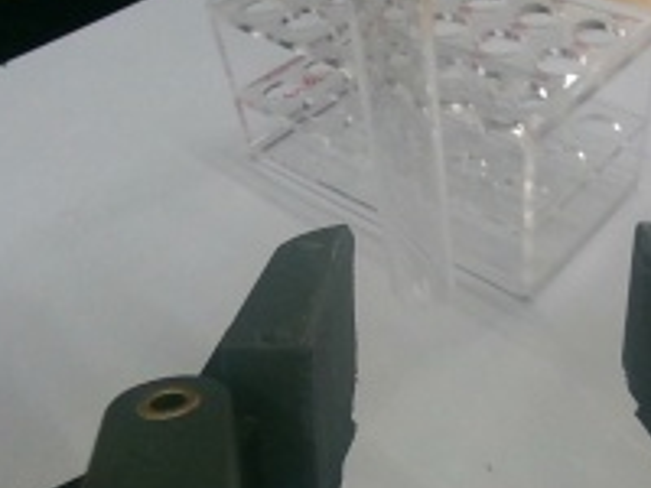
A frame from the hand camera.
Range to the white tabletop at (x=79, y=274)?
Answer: Roughly 29.5 centimetres.
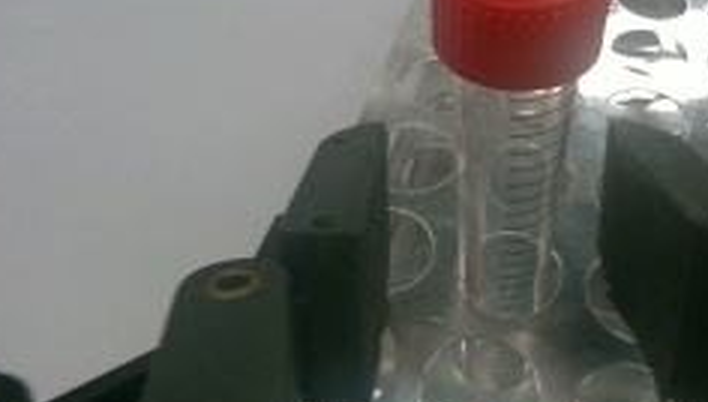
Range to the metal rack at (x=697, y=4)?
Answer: Roughly 16.2 centimetres.
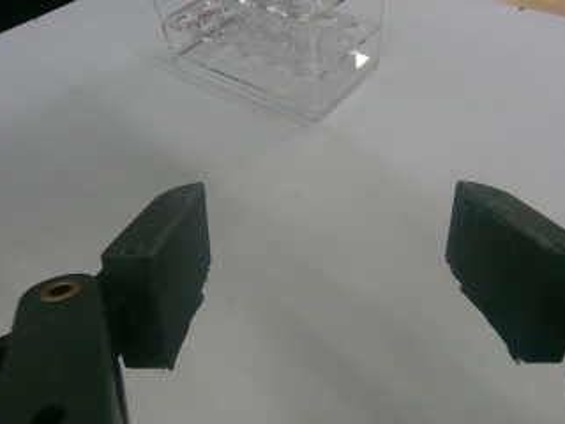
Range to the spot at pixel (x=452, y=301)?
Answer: Roughly 17.3 centimetres.
